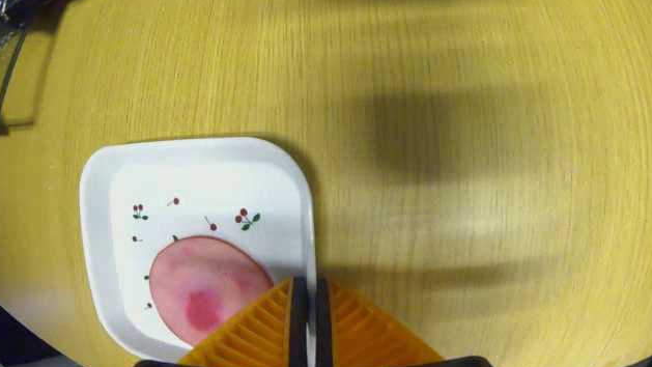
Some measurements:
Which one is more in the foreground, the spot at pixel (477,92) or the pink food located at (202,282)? the spot at pixel (477,92)
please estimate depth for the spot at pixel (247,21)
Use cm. 17.1 cm
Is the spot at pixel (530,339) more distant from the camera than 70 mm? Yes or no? yes
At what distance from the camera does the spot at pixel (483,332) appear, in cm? 14.6 cm
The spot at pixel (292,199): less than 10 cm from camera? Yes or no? no
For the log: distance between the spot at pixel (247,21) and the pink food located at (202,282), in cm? 17.0 cm
